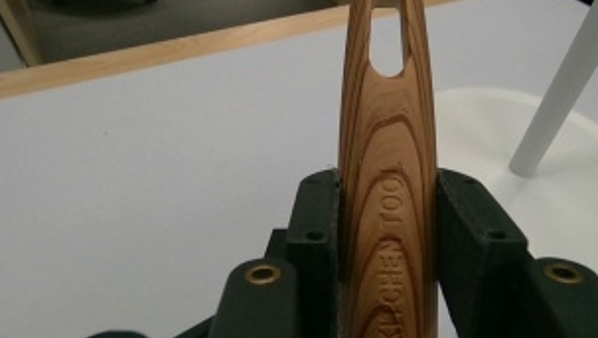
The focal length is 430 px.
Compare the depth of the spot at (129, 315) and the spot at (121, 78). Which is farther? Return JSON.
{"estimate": "spot at (121, 78)"}
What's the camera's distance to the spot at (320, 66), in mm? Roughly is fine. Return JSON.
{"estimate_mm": 414}
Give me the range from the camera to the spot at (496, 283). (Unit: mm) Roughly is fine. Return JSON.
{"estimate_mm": 71}
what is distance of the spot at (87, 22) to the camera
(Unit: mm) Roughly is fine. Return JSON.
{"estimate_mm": 1761}
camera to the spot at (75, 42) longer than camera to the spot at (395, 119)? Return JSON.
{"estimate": true}
